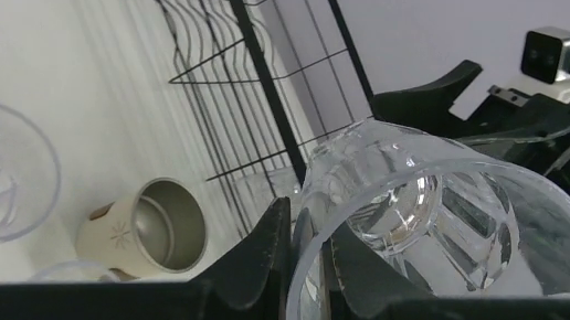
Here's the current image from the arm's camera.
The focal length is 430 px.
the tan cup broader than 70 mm Yes
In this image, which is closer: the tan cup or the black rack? The tan cup
